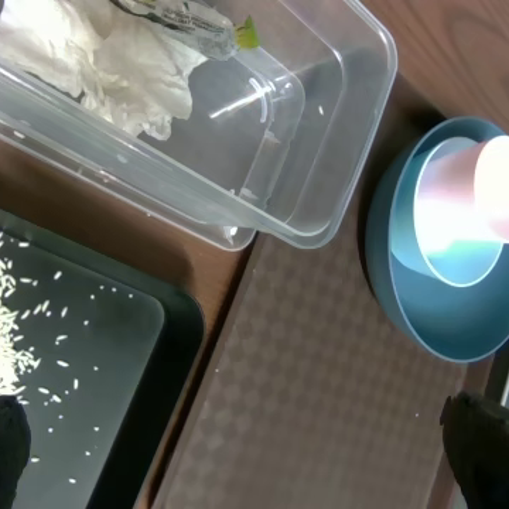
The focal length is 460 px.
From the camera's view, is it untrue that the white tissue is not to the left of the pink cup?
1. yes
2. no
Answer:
1
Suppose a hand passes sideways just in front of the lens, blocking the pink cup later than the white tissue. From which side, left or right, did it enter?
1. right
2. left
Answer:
2
